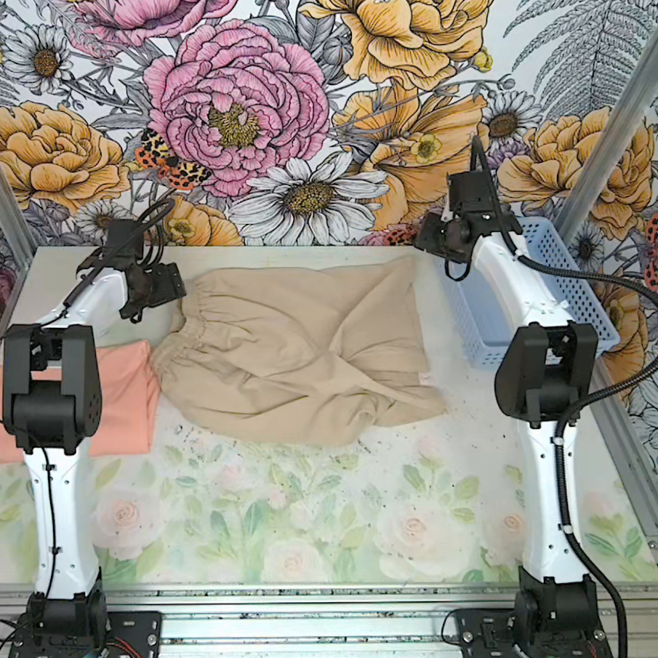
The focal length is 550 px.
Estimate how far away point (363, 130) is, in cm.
105.1
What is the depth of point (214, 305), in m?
1.10
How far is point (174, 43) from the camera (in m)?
0.93
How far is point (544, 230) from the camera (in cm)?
119.7
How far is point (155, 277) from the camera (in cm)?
97.7
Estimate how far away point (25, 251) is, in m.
1.24
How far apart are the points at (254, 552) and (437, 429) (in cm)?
38.4
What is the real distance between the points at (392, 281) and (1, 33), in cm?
82.6
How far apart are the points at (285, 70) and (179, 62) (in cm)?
18.4
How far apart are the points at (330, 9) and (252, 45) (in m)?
0.14
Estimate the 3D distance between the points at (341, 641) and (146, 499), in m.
0.35
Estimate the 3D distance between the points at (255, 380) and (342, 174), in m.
0.46
